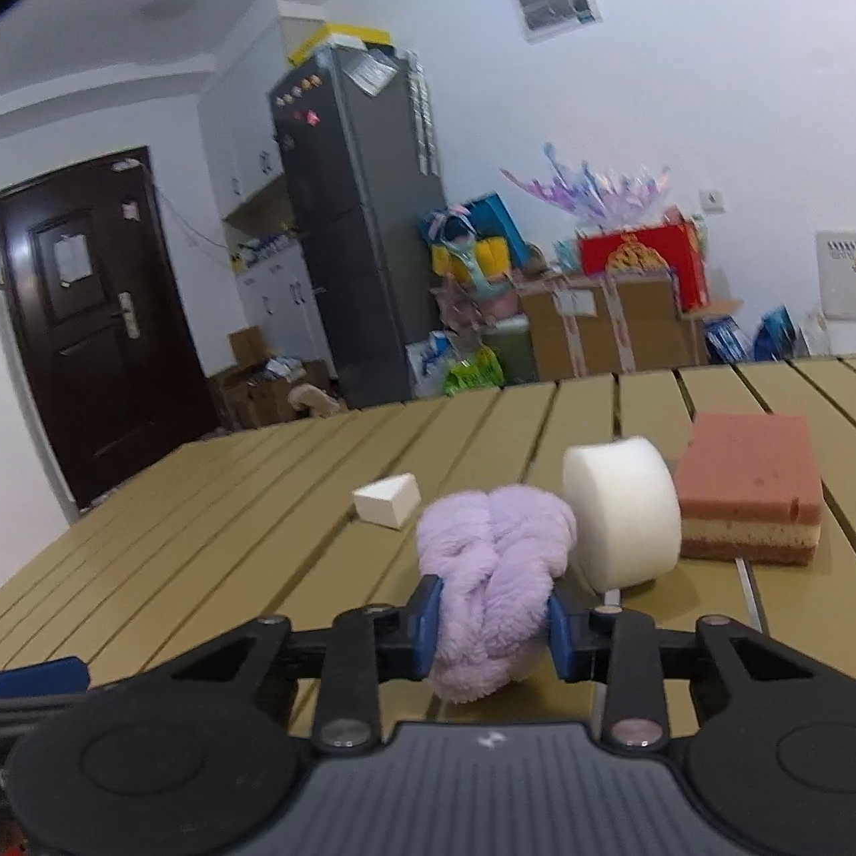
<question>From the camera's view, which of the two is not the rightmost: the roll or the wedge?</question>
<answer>the wedge</answer>
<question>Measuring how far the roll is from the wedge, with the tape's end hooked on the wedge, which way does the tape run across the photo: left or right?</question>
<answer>right</answer>
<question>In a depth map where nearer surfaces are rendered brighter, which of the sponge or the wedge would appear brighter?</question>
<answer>the sponge</answer>
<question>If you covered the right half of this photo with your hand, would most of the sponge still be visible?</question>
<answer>no</answer>
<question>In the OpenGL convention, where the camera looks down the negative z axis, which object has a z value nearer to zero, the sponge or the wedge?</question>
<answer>the sponge</answer>
